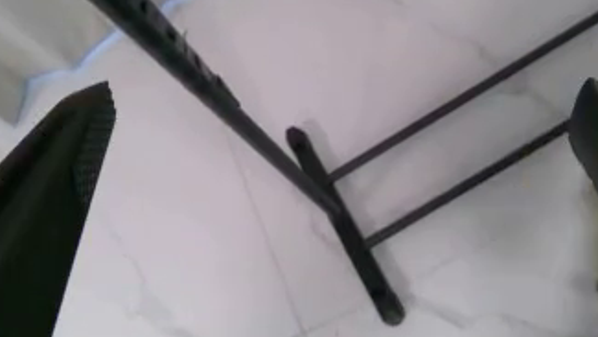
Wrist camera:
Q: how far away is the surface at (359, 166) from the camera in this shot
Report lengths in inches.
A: I'd estimate 44.2 in.
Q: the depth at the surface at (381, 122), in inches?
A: It's about 45.2 in away.
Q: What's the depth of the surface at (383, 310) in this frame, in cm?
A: 100.0 cm.
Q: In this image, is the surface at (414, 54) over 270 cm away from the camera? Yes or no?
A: no
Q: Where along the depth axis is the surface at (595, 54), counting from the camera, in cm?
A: 106.0 cm, roughly.
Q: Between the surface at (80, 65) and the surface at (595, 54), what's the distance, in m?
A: 1.132 m or so.
